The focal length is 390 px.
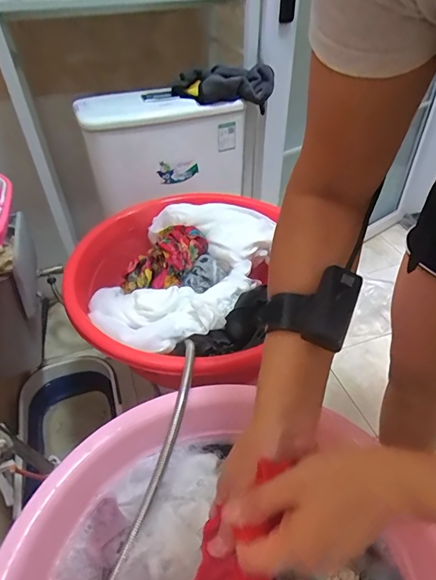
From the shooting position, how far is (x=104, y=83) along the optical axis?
3.858ft

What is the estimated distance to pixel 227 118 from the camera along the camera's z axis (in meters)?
0.905

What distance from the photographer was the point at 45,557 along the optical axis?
1.323ft

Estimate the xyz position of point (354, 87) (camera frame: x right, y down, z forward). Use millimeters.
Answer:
(108, -160, 305)

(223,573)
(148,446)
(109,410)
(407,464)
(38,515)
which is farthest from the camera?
(109,410)

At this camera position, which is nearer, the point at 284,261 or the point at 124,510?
the point at 284,261

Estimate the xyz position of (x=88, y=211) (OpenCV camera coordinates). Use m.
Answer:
(-0.520, -0.314, 1.557)

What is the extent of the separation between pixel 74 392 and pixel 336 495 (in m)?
0.980

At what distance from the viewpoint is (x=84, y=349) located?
1.291 metres

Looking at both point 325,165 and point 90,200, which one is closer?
point 325,165

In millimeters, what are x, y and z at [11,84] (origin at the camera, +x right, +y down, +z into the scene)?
(-419, -418, 787)

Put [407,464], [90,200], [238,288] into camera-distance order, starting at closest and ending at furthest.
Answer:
[407,464] → [238,288] → [90,200]

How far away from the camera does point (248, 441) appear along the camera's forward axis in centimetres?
33.3

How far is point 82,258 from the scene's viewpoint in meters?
0.750

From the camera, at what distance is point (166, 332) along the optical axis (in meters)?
0.613

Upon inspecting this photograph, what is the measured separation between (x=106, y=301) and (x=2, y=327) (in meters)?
0.321

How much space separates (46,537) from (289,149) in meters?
1.037

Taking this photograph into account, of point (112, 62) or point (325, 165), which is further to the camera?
point (112, 62)

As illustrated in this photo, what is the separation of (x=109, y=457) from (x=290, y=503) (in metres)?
0.273

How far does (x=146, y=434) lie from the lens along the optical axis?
18.94 inches

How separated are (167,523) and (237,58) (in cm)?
119.0

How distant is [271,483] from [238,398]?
241 mm

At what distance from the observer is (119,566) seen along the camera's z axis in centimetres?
41.6
